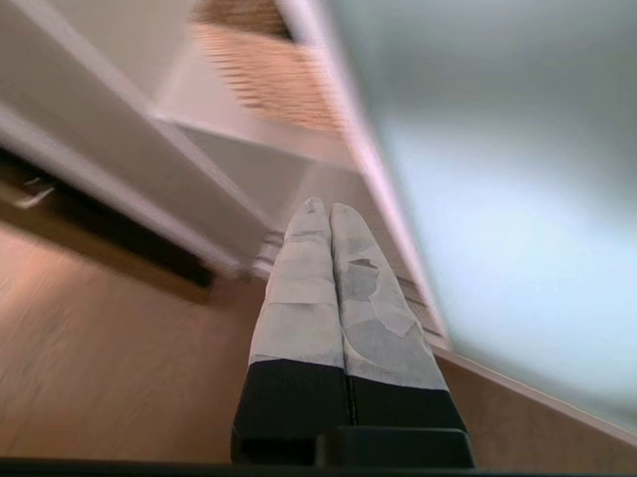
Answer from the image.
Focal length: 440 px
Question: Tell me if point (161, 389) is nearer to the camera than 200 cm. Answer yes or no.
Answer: yes

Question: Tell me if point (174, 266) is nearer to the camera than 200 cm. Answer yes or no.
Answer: yes

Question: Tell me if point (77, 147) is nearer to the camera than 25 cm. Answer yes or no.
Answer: no

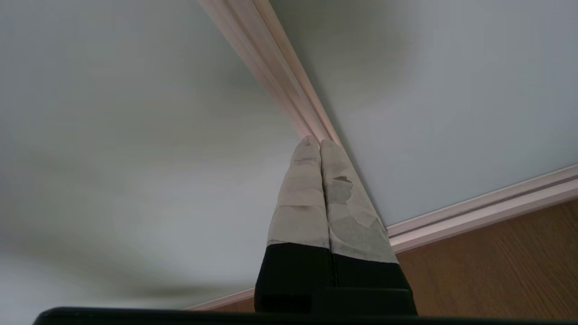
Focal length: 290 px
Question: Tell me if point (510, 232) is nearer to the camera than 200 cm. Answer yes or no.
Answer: yes

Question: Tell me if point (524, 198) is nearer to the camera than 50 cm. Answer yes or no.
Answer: no

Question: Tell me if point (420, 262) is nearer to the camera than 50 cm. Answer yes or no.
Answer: no

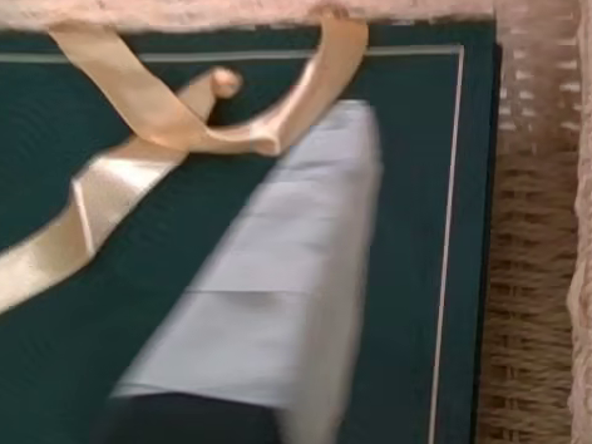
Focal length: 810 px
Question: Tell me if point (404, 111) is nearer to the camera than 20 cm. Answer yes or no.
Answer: no

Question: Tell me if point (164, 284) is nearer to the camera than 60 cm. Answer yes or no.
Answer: yes

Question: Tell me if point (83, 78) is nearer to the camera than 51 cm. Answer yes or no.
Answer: yes

